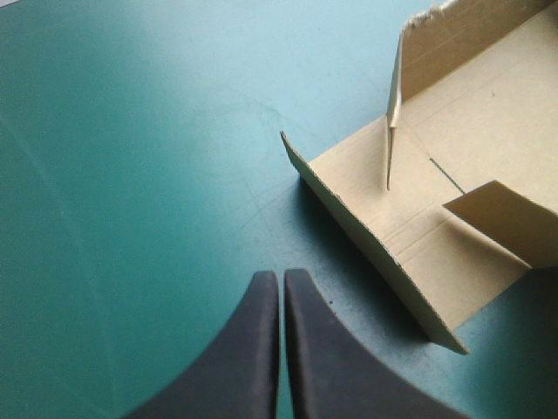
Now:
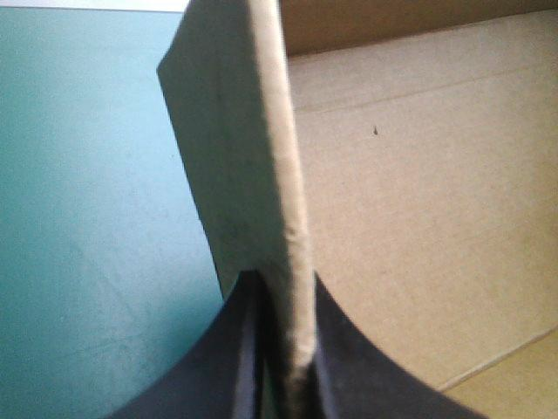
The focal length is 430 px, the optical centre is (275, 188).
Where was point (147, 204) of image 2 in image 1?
[325, 58]
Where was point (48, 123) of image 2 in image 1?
[234, 17]
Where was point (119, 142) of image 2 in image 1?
[289, 17]
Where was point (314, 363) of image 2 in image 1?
on the gripper
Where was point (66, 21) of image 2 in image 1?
out of view
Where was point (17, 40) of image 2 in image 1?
out of view
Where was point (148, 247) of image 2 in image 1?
[335, 89]
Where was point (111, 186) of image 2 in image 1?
[294, 51]
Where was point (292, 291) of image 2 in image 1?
moved
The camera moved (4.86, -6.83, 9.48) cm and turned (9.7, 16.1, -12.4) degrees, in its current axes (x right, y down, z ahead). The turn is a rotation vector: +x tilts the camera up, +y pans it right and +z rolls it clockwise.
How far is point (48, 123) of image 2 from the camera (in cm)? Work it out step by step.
In image 1: (234, 17)
Lens distortion: small
Without the rotation = (234, 17) rotated by (-9.7, -16.1, 12.4) degrees = (143, 72)
Disparity in x = 143 - 48 = 95 px
Pixels from centre = 143 - 275 = -132 px
Depth = (focal length * move right - pixels from centre * move ahead) / disparity = (430 * 4.86 - (-132) * 9.48) / 95 = (2089.8 - (-1251.36)) / 95 = 3341.16 / 95 = 35.2 cm
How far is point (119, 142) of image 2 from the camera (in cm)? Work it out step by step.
In image 1: (289, 17)
Lens distortion: small
Without the rotation = (289, 17) rotated by (-9.7, -16.1, 12.4) degrees = (197, 88)
Disparity in x = 197 - 119 = 78 px
Pixels from centre = 197 - 275 = -78 px
Depth = (focal length * move right - pixels from centre * move ahead) / disparity = (430 * 4.86 - (-78) * 9.48) / 78 = (2089.8 - (-739.44)) / 78 = 2829.24 / 78 = 36.3 cm
